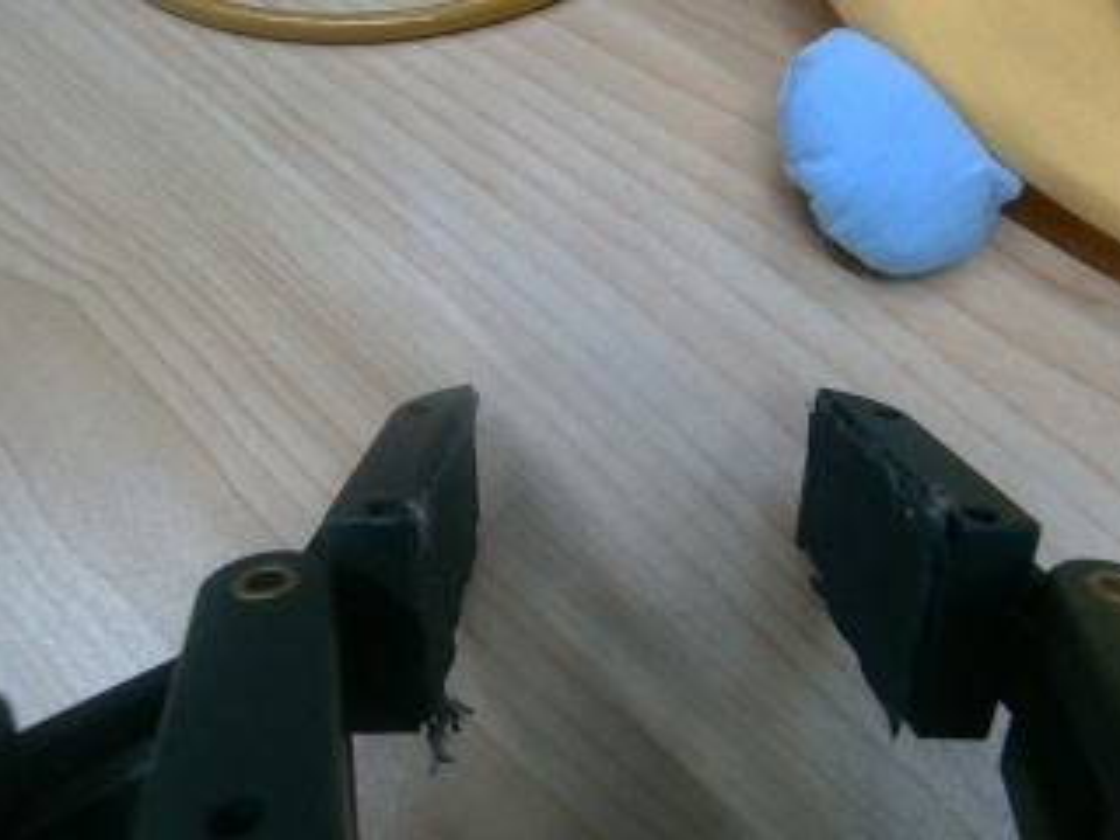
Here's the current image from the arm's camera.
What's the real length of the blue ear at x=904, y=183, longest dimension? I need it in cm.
4.3 cm
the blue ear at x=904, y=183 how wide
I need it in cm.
2.7 cm
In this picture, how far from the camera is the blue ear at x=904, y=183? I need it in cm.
11.8 cm
